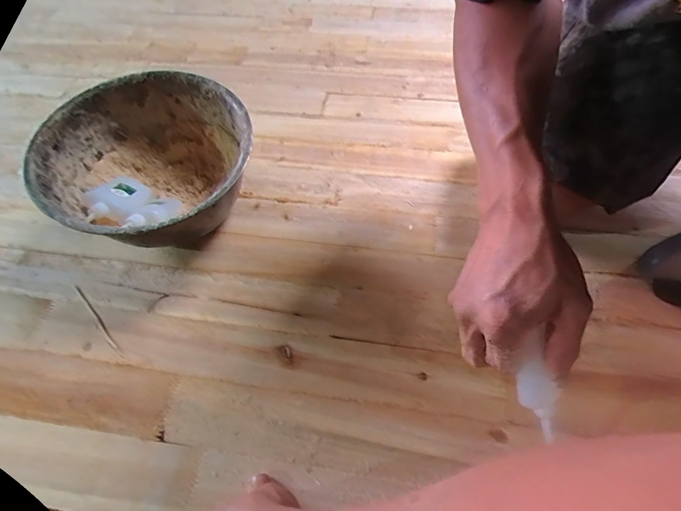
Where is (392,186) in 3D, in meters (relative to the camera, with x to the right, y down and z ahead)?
(0.072, -0.095, 0.499)

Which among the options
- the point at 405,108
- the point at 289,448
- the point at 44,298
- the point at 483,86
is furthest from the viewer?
the point at 405,108

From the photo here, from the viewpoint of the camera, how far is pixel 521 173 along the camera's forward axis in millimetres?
267

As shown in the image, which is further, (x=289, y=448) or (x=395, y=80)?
(x=395, y=80)

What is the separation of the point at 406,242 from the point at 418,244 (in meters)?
0.01

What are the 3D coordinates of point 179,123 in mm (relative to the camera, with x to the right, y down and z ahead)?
(-219, -179, 495)

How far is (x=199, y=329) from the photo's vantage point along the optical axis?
0.40 m

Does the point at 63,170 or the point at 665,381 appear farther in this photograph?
the point at 63,170

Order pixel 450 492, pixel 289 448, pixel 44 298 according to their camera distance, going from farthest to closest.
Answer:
pixel 44 298 → pixel 289 448 → pixel 450 492

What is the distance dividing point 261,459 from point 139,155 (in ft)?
1.38

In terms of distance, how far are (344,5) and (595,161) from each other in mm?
665

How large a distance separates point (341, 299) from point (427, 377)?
0.12m

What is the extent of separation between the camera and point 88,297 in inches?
17.07

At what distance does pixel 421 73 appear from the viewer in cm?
63.6

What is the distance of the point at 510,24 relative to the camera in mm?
286

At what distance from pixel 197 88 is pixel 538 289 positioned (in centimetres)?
44.9

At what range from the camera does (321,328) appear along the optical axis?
1.289 ft

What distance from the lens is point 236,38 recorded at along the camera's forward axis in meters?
0.74

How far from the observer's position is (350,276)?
0.43m

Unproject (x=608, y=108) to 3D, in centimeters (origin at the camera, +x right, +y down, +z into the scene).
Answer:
(24.8, -13.6, 33.7)

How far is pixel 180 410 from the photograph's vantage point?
35.6 cm

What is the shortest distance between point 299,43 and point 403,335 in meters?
0.60

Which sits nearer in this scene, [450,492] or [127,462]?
[450,492]
